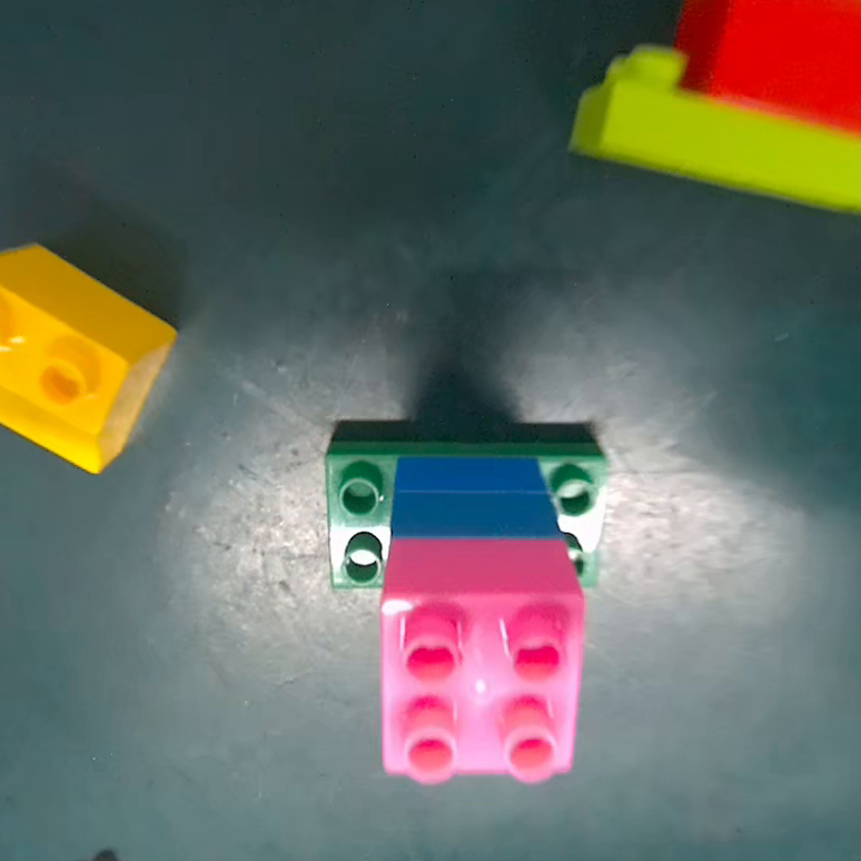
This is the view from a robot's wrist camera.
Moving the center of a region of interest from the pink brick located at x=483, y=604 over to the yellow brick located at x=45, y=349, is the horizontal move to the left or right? Left
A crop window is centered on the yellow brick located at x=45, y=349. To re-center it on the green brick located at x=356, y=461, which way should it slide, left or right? Right
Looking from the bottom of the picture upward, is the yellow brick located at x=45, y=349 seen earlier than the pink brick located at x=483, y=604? No
